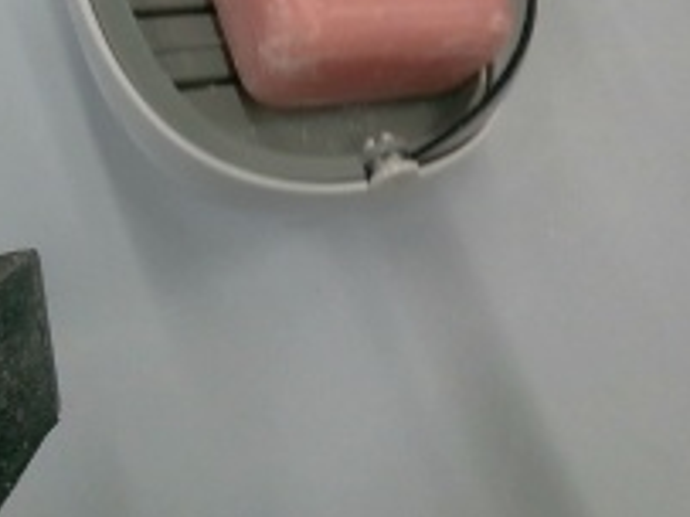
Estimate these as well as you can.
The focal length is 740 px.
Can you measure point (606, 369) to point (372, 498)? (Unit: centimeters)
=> 6.0 cm
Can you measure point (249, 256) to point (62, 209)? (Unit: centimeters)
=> 4.8 cm
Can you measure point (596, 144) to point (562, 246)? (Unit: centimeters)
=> 2.8 cm
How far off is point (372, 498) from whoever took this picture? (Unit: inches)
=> 6.5 in
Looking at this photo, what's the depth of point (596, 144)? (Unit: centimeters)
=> 18.0 cm
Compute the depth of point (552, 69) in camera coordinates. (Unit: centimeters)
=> 18.5 cm
